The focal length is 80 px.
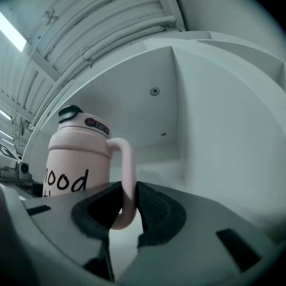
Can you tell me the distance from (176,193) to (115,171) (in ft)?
0.81

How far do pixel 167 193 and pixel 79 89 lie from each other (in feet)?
0.56

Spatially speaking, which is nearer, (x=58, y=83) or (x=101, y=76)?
(x=101, y=76)

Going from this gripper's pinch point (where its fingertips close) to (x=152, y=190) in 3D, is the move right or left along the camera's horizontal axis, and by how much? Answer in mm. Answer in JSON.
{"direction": "right", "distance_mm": 34}

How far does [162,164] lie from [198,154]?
0.494 ft

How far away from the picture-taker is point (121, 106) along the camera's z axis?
0.13 metres

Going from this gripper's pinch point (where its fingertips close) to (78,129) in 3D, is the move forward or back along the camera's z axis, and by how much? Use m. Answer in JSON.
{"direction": "back", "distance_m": 0.025}

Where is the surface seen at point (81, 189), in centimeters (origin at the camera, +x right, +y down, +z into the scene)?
(-6.3, 5.0, 6.8)

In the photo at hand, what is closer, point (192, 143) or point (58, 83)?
point (192, 143)

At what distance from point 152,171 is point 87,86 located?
0.806 ft

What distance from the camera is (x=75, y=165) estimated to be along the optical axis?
70 mm

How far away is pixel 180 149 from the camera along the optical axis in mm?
210

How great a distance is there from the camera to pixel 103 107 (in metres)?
0.13

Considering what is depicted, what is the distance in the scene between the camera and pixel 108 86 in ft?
0.32

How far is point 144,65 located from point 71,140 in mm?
119

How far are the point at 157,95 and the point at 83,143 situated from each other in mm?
119

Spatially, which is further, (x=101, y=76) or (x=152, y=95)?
(x=152, y=95)

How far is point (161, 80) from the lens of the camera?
9.7 centimetres

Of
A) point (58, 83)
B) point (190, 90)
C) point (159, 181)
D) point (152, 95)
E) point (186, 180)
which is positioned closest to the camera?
point (190, 90)

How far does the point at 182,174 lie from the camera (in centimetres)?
21.3

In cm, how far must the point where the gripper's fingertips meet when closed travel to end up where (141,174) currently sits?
15.0

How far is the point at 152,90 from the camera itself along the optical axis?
4.31 inches

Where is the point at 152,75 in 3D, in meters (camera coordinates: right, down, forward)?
(0.014, -0.084, 0.091)

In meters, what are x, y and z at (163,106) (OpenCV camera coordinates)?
(0.035, -0.061, 0.137)

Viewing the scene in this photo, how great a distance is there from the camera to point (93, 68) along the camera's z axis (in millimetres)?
261

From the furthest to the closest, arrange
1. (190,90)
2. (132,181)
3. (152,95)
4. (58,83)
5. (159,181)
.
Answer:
(58,83), (159,181), (152,95), (132,181), (190,90)

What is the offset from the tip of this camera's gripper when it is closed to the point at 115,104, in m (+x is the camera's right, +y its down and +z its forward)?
(-0.019, -0.115, 0.020)
